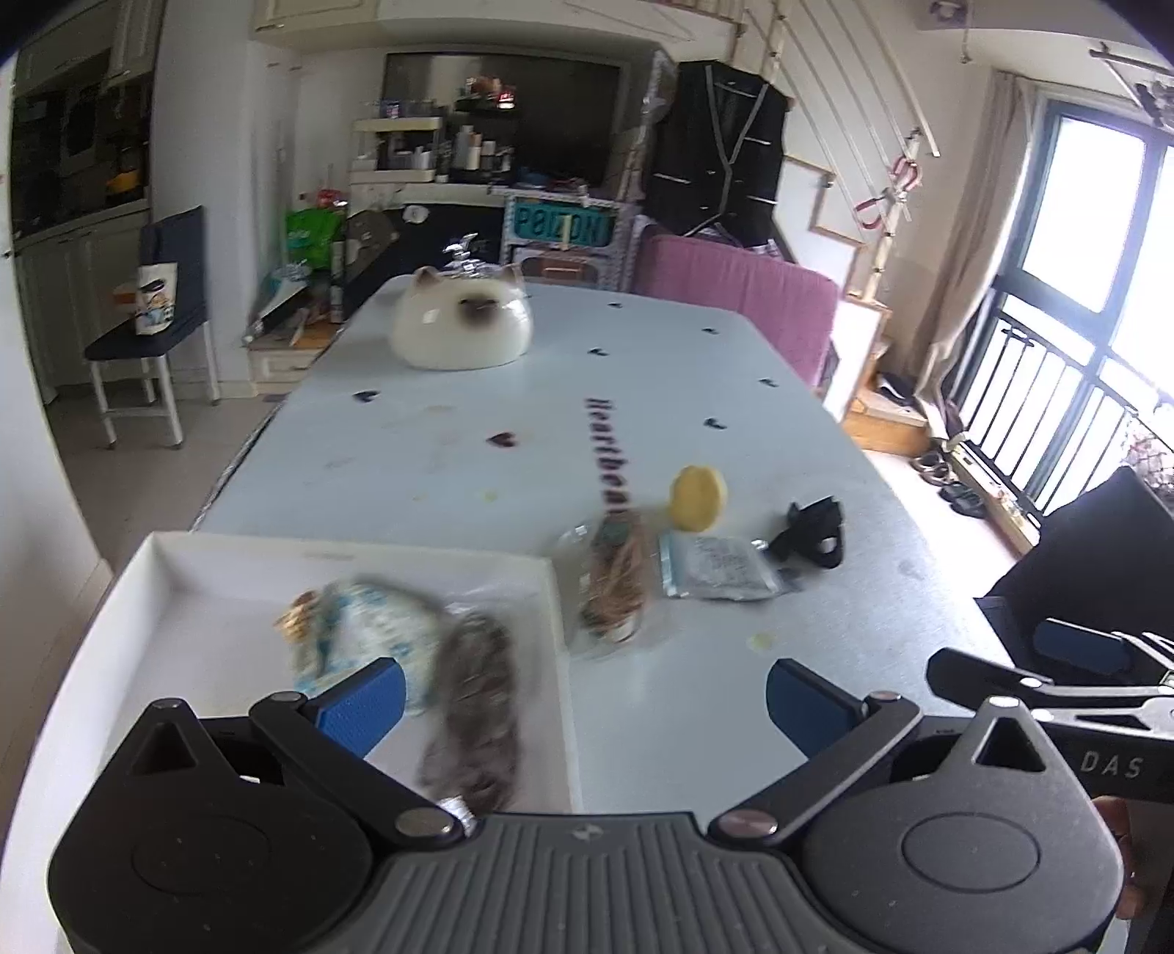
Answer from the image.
To grasp the yellow ball at (698, 489), the gripper must open about 4.6 cm.
A string stretched from the silver packet at (716, 566) to the blue-patterned pouch at (367, 639) would measure 26.3 cm.
In the depth comparison of the black strap at (811, 533) and the white tray at (221, 566), the closer one is the white tray.
